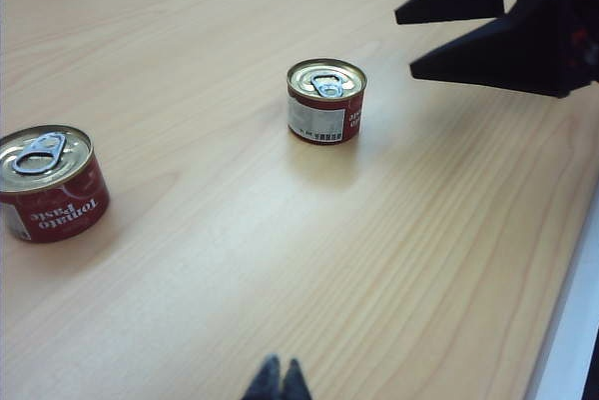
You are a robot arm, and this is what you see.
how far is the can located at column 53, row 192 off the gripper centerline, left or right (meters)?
Left 0.126 m.
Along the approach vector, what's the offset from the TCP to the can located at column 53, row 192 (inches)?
5.1 in.
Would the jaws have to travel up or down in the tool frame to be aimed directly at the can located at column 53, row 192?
Down.
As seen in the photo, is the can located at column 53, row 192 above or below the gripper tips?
Above.
